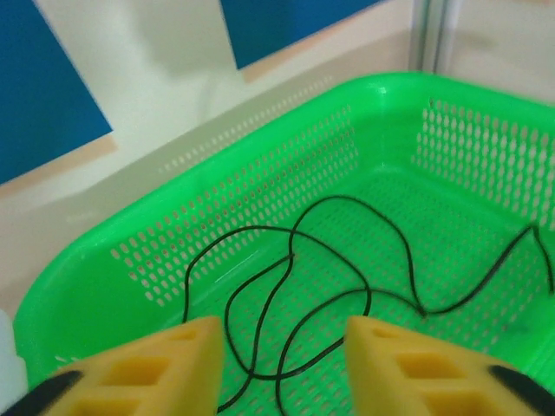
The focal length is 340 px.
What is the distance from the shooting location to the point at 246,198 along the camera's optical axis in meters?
0.296

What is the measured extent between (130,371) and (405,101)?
1.050 ft

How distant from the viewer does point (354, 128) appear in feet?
1.103

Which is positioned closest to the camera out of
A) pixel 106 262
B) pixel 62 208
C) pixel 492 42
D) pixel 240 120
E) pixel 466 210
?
pixel 106 262

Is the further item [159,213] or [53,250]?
[53,250]

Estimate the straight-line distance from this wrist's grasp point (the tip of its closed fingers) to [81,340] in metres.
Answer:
0.185

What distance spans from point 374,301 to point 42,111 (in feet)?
0.926

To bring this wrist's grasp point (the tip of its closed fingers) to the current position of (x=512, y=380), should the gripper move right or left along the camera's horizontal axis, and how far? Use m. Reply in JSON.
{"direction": "right", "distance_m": 0.040}

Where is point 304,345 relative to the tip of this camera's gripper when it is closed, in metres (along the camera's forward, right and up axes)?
(0.156, 0.018, -0.066)

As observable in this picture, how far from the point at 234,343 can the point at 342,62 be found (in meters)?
0.319

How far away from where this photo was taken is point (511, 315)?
240 millimetres

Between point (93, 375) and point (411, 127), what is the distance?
0.333m

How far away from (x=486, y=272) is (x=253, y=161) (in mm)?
206

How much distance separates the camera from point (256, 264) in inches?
11.96

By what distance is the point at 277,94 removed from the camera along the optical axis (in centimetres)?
35.8

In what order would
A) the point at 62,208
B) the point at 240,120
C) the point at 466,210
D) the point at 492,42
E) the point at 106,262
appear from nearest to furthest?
1. the point at 106,262
2. the point at 62,208
3. the point at 466,210
4. the point at 240,120
5. the point at 492,42

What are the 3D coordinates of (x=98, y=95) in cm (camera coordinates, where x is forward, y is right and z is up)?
(25.8, -13.7, 8.5)

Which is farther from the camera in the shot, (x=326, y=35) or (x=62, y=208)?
(x=326, y=35)

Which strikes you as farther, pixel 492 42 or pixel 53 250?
pixel 492 42

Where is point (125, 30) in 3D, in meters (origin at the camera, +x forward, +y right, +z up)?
(0.247, -0.112, 0.129)

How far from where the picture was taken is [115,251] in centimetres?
24.3

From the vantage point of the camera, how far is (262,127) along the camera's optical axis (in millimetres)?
290

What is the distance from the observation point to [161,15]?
0.256 meters

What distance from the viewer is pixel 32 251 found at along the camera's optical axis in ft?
0.934

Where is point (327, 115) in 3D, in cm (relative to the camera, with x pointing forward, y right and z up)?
(31.3, 4.5, 8.4)

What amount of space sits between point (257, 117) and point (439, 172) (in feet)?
0.624

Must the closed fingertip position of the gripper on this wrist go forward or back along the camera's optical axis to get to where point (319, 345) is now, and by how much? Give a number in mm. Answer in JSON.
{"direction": "forward", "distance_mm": 155}
